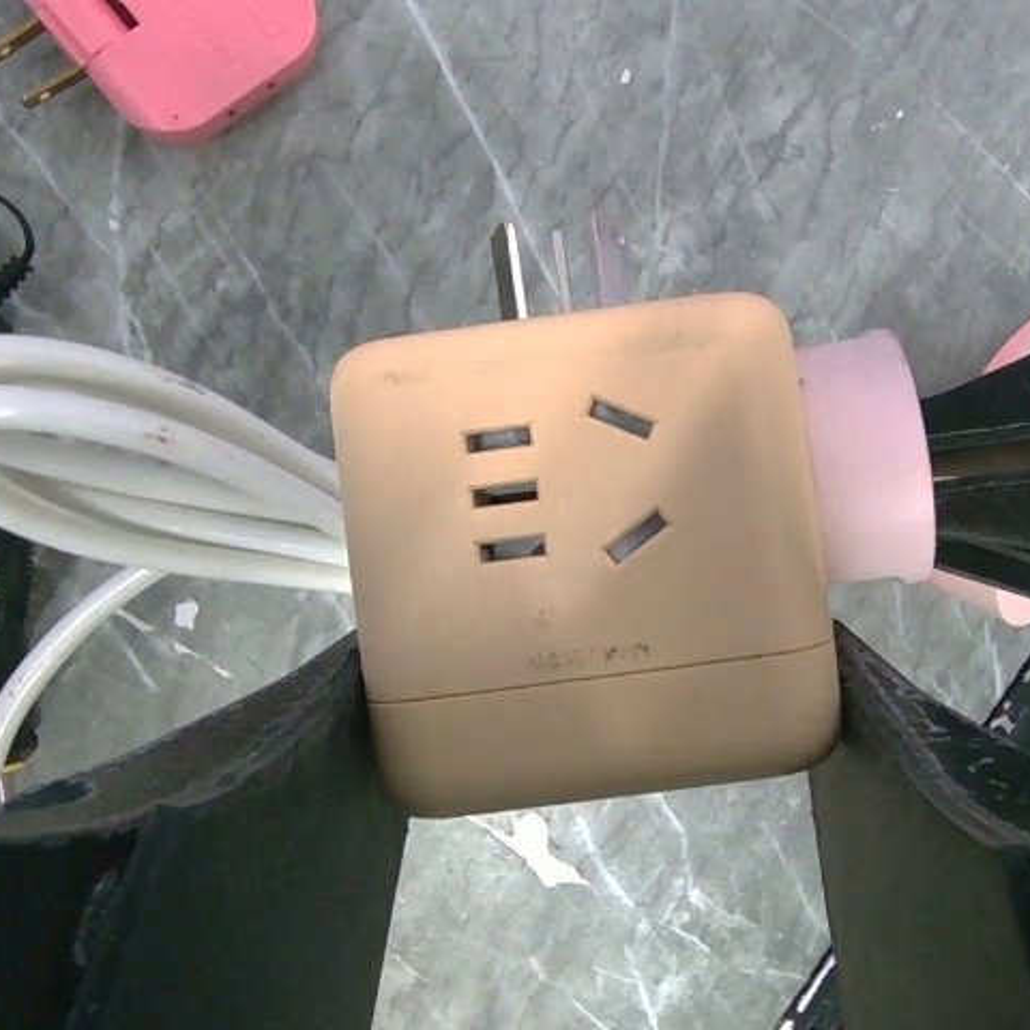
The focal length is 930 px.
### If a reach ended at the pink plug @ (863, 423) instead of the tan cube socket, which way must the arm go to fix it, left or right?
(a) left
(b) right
a

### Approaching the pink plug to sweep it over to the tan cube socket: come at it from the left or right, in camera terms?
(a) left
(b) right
b

